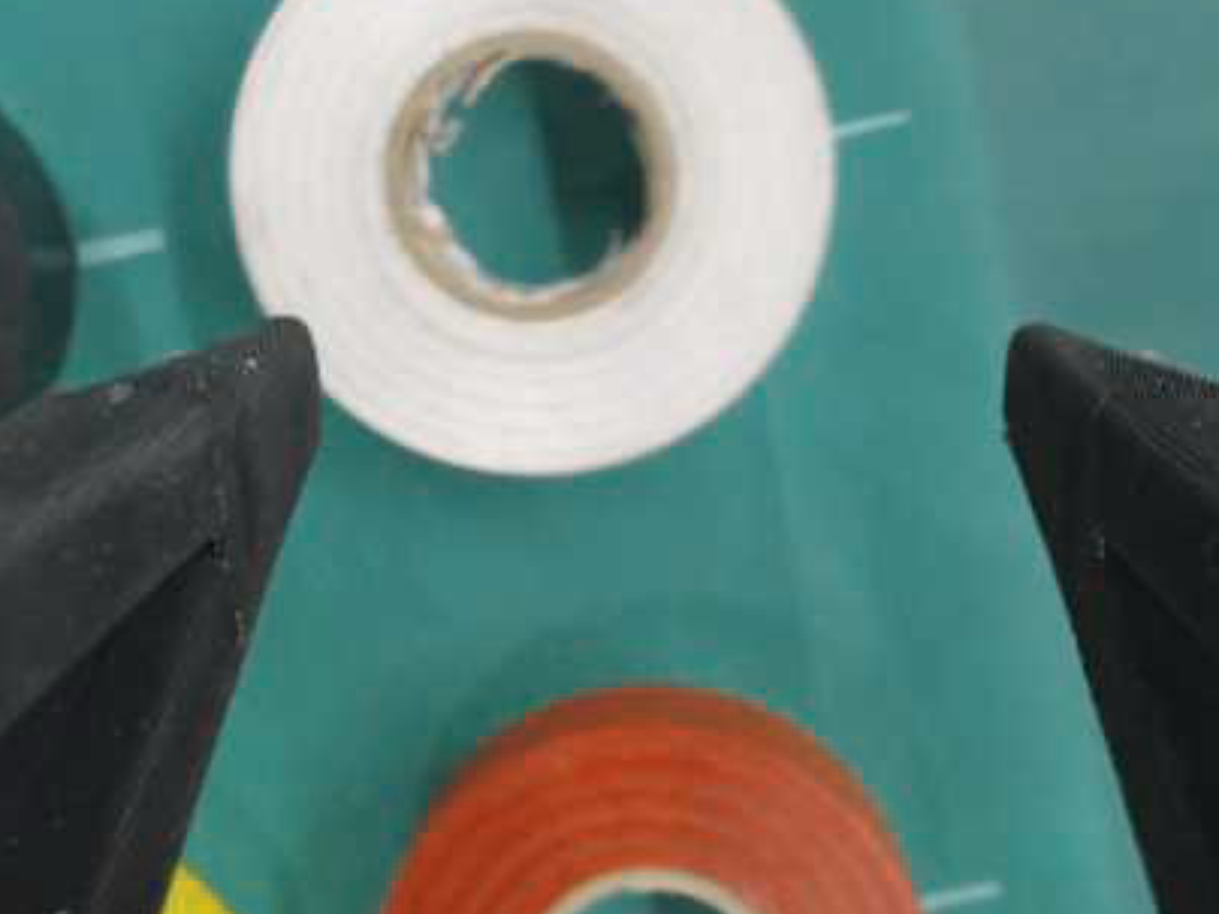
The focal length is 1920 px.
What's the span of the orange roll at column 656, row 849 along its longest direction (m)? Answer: around 0.061 meters
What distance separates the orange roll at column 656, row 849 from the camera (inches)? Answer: around 10.0 inches
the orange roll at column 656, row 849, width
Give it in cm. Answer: around 2.7 centimeters
